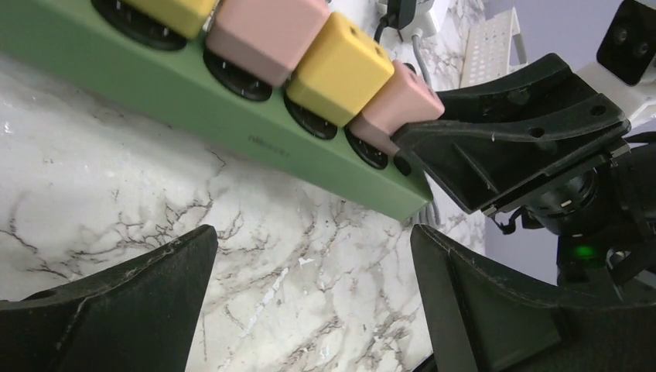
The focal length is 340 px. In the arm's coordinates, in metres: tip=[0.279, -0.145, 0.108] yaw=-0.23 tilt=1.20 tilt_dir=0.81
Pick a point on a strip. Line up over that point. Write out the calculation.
Strip: pixel (232, 115)
Spot straight below the gripper: (195, 226)
Gap right in the picture ≈ -0.020 m (as if seen from straight overhead; perspective puts the point's pixel right of the landing spot)
Gap up in the picture ≈ 0.054 m
Picture right, in the arm's axes = (cos(yaw), sin(yaw)) = (cos(-0.23), sin(-0.23)) = (0.974, -0.228)
Picture up, in the arm's axes = (-sin(yaw), cos(yaw)) = (0.228, 0.974)
Move = gap right × picture right + gap up × picture up = -0.020 × (0.974, -0.228) + 0.054 × (0.228, 0.974) = (-0.007, 0.057) m
New position = tip + move = (0.279, -0.145) + (-0.007, 0.057) = (0.272, -0.088) m
Length of the move = √((-0.007)² + 0.057²) = 0.057 m
Lined up before moving (within 0.02 m)? 0.057 ≥ 0.02, so no
